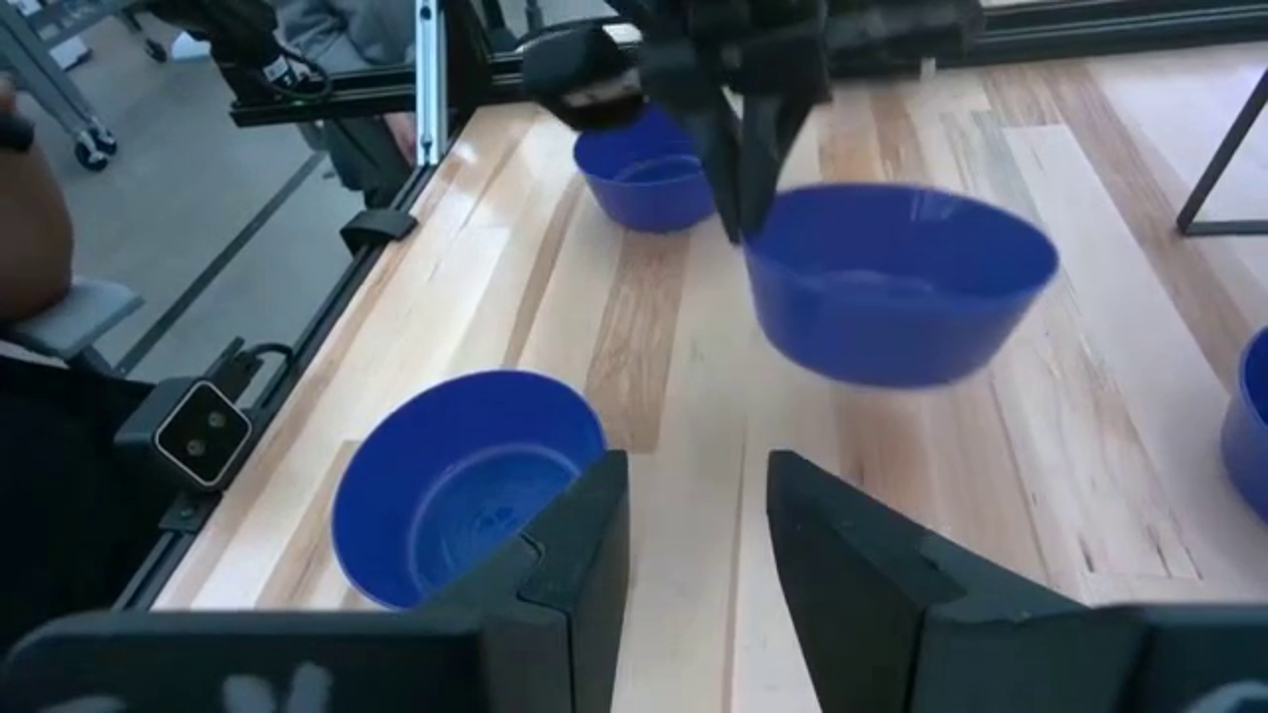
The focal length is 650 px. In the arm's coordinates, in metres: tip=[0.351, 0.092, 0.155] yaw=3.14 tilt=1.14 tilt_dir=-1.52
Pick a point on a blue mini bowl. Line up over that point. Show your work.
Blue mini bowl: pixel (636, 159)
Where the gripper would land: below the image
Offset right in the image ≈ -0.029 m
Offset up in the image ≈ 0.394 m
Image right, in the arm's axes = (cos(yaw), sin(yaw)) = (cos(3.14), sin(3.14)) = (-1.000, 0.002)
Image up, in the arm's axes = (-sin(yaw), cos(yaw)) = (-0.002, -1.000)
Move = offset right × image right + offset up × image up = -0.029 × (-1.000, 0.002) + 0.394 × (-0.002, -1.000) = (0.028, -0.394) m
Target = tip + move = (0.351, 0.092) + (0.028, -0.394) = (0.379, -0.302) m
Distance to move = √(0.028² + (-0.394)²) = 0.395 m
Lined up already (within 0.02 m)? 0.395 ≥ 0.02, so no
